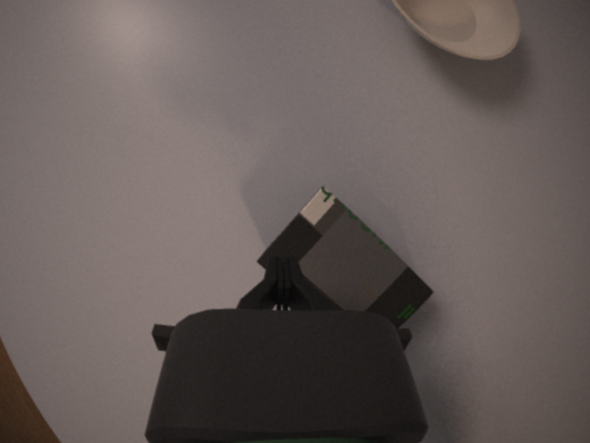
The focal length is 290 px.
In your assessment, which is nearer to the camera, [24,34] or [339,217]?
[339,217]

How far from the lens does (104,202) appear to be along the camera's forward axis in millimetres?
233

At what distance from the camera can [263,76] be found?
212mm

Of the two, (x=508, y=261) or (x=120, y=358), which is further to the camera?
(x=120, y=358)

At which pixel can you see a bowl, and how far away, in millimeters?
(453, 2), 188 millimeters

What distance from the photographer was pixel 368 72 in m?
0.207

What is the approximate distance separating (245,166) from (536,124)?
26.8 cm

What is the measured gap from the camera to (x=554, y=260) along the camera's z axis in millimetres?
211

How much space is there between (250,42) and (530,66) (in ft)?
0.868

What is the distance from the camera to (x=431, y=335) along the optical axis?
0.743ft

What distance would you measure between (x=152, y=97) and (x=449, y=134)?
0.251m

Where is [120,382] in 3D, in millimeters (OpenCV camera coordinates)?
(-194, 183, 257)

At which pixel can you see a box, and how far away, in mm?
(348,261), 184 mm

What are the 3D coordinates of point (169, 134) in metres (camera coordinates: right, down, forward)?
(-0.103, -0.073, 0.222)

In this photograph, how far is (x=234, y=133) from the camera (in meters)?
0.219

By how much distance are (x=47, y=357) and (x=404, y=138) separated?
489 millimetres

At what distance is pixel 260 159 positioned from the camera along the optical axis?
0.220 metres

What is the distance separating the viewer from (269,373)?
0.071 metres

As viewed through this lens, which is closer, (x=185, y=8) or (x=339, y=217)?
(x=339, y=217)
